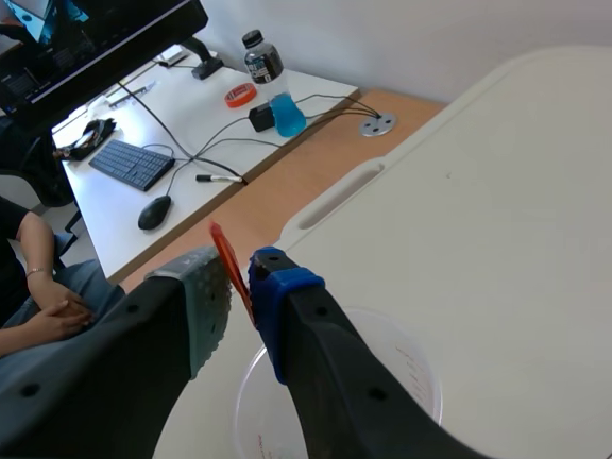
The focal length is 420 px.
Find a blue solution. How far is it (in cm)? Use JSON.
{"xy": [290, 121], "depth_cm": 91.8}
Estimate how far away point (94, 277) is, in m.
1.179
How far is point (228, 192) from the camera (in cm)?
89.4
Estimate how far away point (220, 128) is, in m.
1.096
